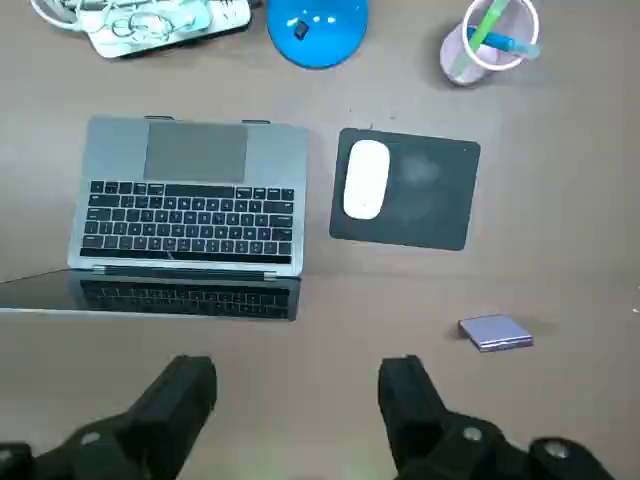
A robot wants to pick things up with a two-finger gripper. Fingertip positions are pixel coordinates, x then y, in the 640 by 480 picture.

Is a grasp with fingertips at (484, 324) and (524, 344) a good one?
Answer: No

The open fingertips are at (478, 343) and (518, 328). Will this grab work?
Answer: No

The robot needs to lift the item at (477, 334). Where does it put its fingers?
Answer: [[465, 337], [525, 326]]

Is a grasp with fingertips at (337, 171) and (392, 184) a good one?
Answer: Yes

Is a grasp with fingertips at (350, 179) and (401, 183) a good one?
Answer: No

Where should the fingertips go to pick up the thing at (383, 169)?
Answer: [[339, 176], [391, 183]]

